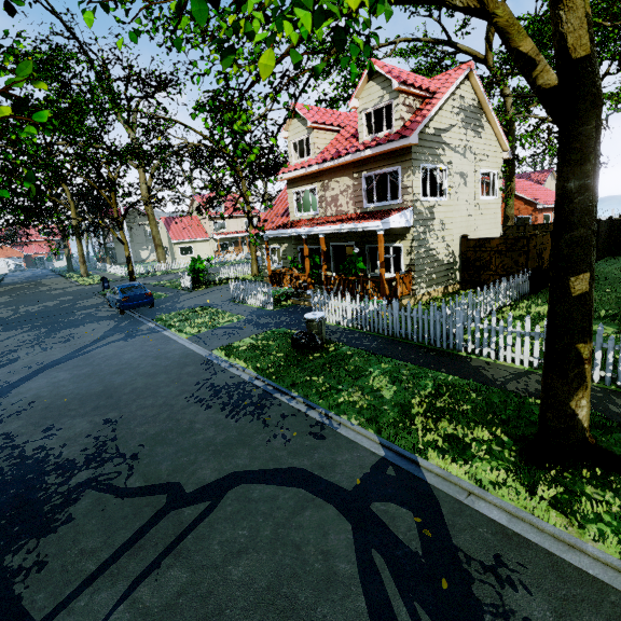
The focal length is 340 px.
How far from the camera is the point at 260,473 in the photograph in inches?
213

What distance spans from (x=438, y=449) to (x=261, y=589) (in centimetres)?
325

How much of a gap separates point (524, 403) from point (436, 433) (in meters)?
2.00

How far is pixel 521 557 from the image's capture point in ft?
12.4

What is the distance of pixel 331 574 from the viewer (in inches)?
149

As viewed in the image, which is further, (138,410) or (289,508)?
(138,410)

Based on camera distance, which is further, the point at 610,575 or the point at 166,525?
the point at 166,525

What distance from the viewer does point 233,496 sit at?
5.01 m

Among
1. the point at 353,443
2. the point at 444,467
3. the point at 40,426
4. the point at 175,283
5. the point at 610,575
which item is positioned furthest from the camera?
the point at 175,283

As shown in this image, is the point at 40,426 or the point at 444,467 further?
the point at 40,426

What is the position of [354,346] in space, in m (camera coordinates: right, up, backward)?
(1.29, -1.05, -10.17)

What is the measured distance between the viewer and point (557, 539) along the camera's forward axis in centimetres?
394

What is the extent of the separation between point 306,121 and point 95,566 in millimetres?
17495

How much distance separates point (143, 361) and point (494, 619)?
34.0 ft

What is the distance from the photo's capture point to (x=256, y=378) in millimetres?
8935

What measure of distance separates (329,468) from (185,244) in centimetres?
4721

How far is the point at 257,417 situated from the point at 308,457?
1.73 m

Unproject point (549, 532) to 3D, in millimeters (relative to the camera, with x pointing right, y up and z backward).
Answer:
(2738, -2532, -4000)

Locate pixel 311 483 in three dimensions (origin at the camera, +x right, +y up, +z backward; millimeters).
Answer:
(12, -2514, -5120)

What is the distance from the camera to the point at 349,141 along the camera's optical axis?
15.4 m

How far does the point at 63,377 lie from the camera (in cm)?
1015

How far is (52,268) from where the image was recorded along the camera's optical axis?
69782 millimetres

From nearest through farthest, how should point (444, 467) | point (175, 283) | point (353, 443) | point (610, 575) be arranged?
point (610, 575), point (444, 467), point (353, 443), point (175, 283)
